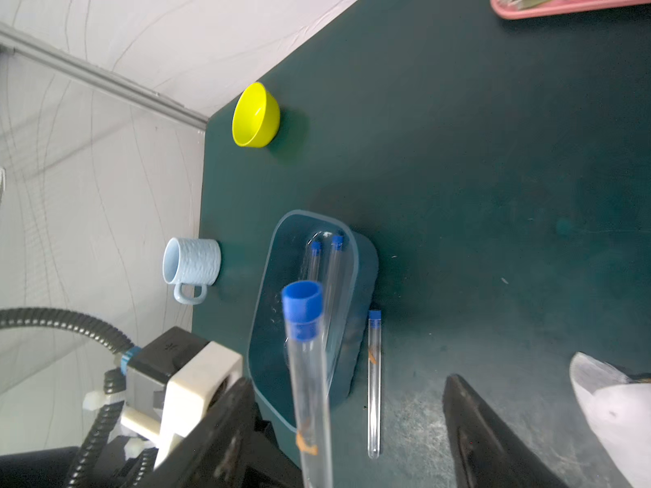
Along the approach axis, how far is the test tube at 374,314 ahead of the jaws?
The test tube at 374,314: 0.205 metres.
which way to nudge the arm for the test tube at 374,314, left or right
Right, I think.
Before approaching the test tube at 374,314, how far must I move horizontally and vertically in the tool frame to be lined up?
The gripper should go 0.032 metres to the right and 0.143 metres down.
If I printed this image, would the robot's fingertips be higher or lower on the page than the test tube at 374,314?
In the image, the robot's fingertips appear lower than the test tube at 374,314.
